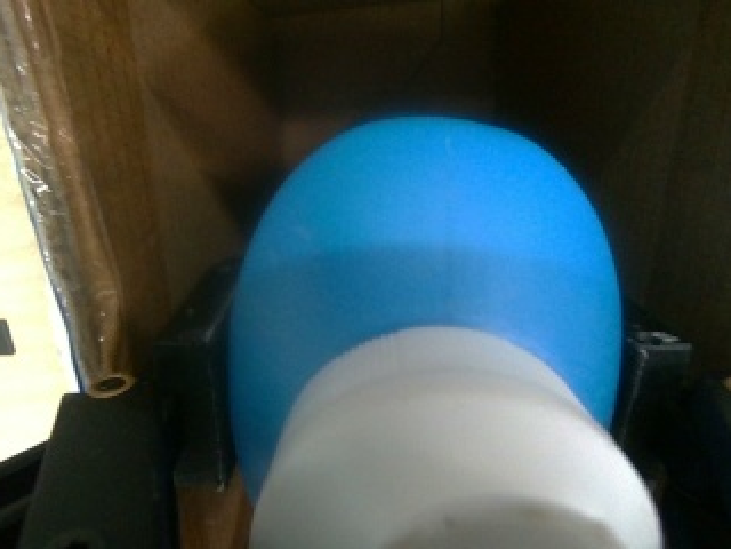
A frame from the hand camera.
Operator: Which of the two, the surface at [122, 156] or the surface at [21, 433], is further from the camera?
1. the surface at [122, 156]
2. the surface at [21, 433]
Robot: 2
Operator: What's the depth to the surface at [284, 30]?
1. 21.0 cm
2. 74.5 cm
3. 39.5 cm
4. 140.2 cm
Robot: 1
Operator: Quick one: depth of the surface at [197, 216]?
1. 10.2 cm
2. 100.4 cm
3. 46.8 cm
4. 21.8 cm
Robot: 1
